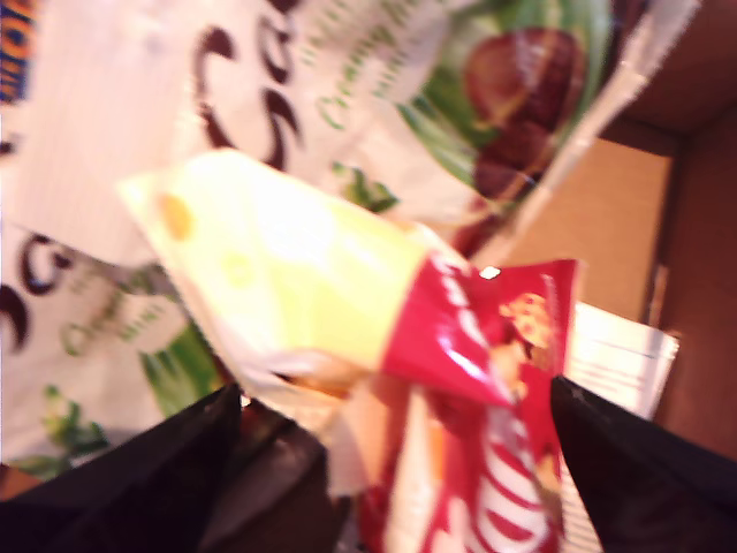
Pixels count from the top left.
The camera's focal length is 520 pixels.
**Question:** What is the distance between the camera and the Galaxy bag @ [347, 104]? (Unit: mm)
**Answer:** roughly 112 millimeters

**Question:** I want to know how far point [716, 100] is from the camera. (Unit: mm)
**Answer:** roughly 169 millimeters

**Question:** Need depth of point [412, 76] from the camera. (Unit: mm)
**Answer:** roughly 115 millimeters

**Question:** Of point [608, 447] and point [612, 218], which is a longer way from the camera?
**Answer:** point [612, 218]

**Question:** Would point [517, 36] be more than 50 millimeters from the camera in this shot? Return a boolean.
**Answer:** true

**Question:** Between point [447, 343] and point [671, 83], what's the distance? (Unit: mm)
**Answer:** roughly 137 millimeters

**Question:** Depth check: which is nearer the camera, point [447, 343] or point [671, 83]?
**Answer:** point [447, 343]

